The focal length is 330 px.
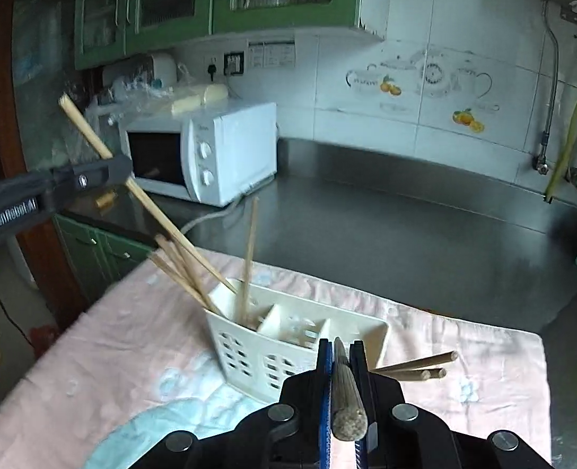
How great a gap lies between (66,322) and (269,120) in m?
1.28

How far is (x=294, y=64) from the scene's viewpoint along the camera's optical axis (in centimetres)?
96.0

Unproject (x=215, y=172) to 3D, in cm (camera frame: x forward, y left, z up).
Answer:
(82.8, 19.3, 16.3)

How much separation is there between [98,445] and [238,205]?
0.69 m

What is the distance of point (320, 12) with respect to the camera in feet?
1.87

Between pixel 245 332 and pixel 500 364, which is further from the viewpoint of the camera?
pixel 500 364

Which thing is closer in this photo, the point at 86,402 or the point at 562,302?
the point at 86,402

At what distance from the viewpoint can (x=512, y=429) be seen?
0.993 ft

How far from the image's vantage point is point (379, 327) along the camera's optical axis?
317 mm

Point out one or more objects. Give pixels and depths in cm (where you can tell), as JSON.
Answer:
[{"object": "steel counter", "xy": [417, 231], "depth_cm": 78.1}, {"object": "white microwave", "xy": [202, 152], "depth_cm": 80.8}, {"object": "pink quilted mat", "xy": [125, 364], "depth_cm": 43.2}, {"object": "white slotted utensil holder", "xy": [285, 342]}]

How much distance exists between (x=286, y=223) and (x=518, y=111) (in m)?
0.73

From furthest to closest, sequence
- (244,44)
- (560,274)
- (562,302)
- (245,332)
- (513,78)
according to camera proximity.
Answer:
(244,44) > (513,78) > (560,274) > (562,302) > (245,332)

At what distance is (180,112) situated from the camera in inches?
34.38

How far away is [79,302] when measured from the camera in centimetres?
129.8

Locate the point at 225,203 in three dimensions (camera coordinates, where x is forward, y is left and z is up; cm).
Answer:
(88.5, 17.4, 8.5)

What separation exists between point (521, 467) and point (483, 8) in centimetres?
101.6

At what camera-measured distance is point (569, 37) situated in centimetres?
52.2

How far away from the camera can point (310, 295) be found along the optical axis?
0.56 meters
